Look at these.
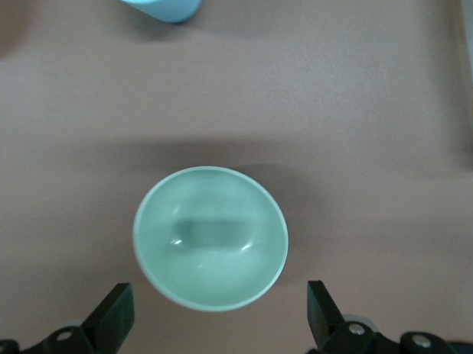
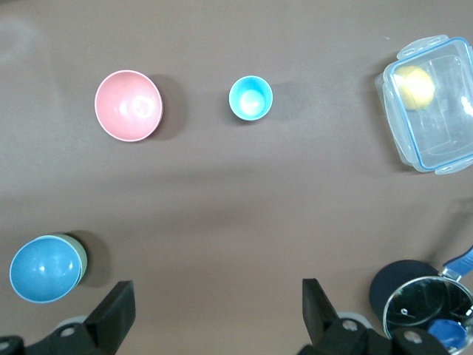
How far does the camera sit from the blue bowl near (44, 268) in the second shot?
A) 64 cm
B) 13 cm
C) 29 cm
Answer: A)
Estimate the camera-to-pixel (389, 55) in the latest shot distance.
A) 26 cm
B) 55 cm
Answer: B)
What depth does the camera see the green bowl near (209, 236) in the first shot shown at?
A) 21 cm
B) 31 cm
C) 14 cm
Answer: B)
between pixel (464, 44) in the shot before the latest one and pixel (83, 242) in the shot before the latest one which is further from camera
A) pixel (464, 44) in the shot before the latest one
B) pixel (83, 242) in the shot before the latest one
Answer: B)
